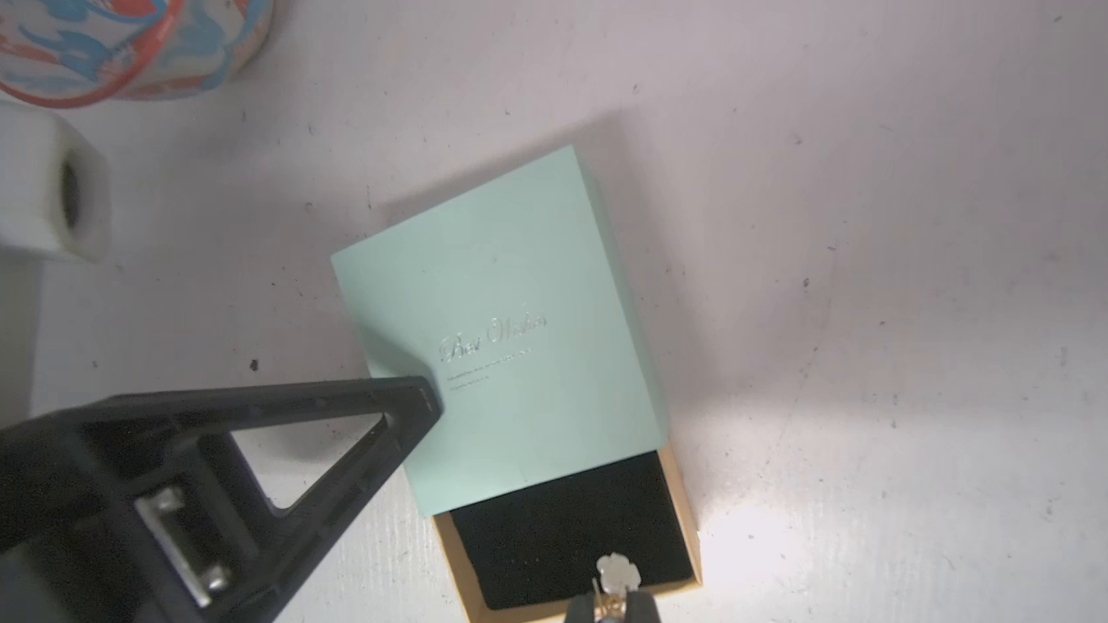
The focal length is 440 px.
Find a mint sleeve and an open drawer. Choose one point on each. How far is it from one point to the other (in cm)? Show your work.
Mint sleeve: at (504, 325), depth ≈ 14.4 cm
Open drawer: at (538, 531), depth ≈ 17.3 cm
Offset in the image plane ≈ 7.4 cm
Depth offset = 17.3 - 14.4 = 2.9 cm
Total distance = sqrt(offset in the image plane^2 + depth offset^2) = sqrt(7.4^2 + 2.9^2) = 7.9 cm
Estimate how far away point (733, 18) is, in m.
0.147
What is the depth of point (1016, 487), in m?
0.146
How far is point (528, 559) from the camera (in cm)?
17.5
